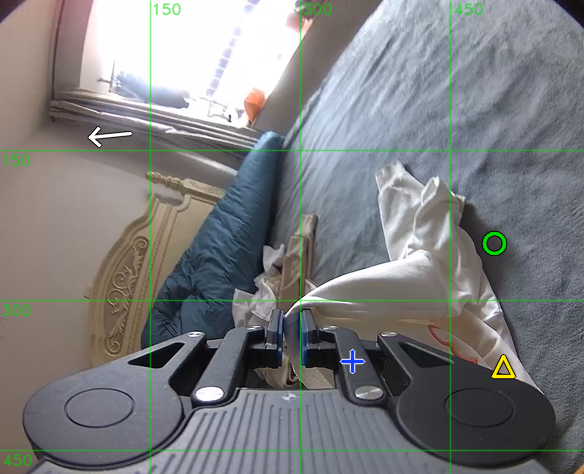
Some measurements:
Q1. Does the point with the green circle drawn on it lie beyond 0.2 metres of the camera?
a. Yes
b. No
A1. a

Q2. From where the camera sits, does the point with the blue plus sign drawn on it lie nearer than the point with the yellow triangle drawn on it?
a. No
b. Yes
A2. b

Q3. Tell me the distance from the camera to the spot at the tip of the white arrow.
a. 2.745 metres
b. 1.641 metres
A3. b

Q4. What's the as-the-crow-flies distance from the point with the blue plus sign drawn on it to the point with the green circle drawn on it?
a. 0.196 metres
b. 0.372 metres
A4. b

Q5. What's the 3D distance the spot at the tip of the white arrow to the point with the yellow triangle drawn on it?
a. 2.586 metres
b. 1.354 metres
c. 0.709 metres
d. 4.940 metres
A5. a

